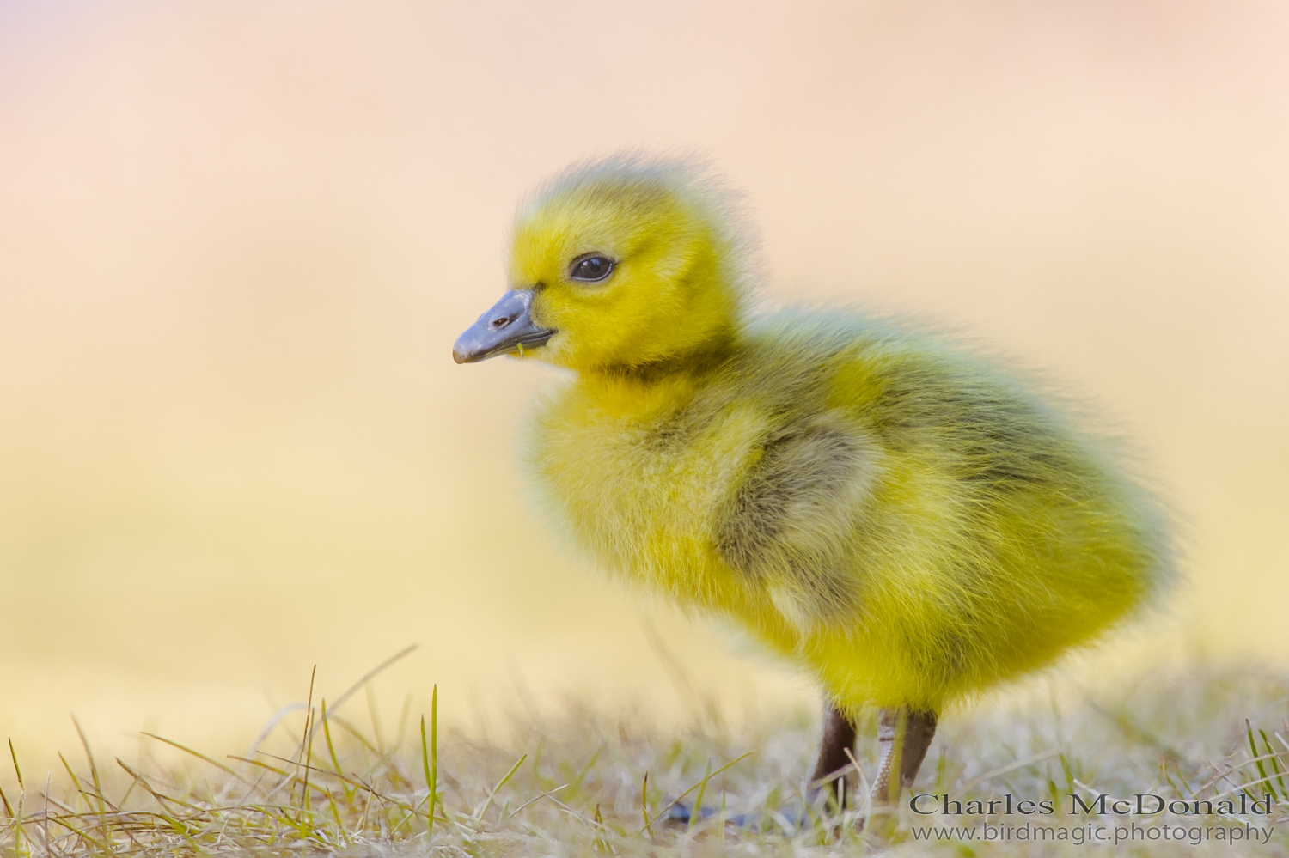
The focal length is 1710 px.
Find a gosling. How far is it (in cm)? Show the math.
Location: (803, 465)
Opposite edges: (510, 254), (1072, 646)
Size in the image = √((1072 - 510)² + (646 - 254)²) = 685 px
True size ≈ 12.8 cm
Depth = focal length × true size / size in the image = 1710 × 12.8 / 685 = 32.0 cm
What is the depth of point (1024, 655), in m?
0.324
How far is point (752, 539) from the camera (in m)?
0.309
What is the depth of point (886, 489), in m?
0.308
